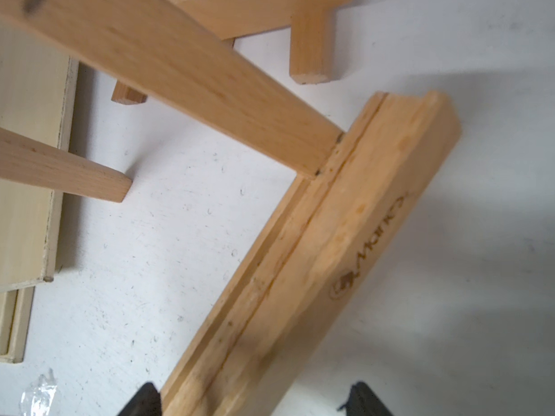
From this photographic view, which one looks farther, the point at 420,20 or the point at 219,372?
the point at 420,20

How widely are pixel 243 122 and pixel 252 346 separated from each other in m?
0.064

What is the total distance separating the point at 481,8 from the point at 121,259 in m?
0.241

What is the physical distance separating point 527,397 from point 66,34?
166 millimetres

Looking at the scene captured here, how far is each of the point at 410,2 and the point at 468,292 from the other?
133 mm

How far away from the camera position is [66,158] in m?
0.174

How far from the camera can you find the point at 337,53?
0.173 metres

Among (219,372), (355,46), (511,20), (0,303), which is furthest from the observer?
(0,303)

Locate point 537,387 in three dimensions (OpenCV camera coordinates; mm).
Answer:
(88, 57, 107)

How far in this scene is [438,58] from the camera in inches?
5.91

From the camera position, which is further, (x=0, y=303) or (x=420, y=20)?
(x=0, y=303)

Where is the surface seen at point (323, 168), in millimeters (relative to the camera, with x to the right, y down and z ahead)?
(15, -12, 106)

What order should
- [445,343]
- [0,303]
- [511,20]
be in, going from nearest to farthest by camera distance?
[445,343] → [511,20] → [0,303]

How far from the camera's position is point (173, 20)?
0.069 metres

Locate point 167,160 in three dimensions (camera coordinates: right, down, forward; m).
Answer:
(-0.079, -0.031, 0.210)

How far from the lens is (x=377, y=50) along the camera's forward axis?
0.537 feet

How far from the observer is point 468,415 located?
4.41 inches

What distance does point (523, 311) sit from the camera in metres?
0.114

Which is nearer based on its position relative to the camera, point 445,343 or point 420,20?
point 445,343

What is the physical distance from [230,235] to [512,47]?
0.495 feet

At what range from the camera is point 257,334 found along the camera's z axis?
96 mm

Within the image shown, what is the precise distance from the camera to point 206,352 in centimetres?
10.7

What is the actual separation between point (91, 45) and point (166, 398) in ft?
0.362
